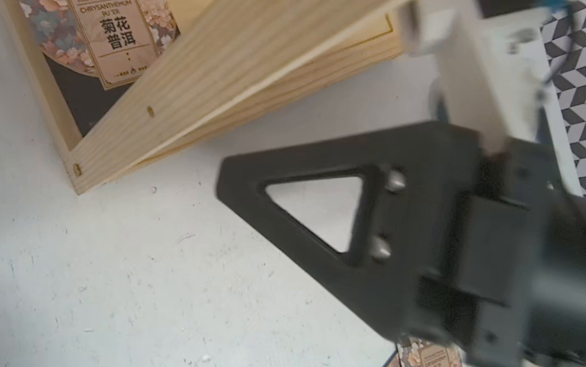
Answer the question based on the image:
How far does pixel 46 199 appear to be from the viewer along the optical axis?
0.207 meters

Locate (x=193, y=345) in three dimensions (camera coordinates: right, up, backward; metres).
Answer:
(-0.059, -0.088, -0.253)

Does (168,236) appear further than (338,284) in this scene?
Yes

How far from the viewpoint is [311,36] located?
0.078m

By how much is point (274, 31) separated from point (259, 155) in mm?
85

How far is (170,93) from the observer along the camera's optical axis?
0.386 feet

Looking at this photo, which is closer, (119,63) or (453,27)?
(453,27)

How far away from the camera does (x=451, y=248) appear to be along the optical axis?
0.145m

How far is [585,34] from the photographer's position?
67.0 centimetres

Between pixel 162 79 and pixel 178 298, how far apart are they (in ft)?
0.531

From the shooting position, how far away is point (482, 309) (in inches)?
5.43

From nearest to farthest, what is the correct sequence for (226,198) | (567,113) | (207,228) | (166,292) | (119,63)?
(226,198), (119,63), (166,292), (207,228), (567,113)

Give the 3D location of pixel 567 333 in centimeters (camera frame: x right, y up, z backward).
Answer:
(9.3, -4.7, -16.8)

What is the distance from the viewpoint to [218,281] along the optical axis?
268 mm

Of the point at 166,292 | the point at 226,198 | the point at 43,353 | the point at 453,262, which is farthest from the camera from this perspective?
the point at 166,292

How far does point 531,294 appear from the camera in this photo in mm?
138

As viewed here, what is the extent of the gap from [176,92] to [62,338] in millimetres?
155

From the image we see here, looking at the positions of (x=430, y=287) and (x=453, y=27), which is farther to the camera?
(x=453, y=27)

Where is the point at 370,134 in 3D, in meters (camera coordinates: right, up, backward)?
(0.026, 0.016, -0.154)

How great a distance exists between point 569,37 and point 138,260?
0.712m

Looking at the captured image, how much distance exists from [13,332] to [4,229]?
0.148ft

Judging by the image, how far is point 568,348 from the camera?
172 millimetres

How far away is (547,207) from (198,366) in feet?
0.643
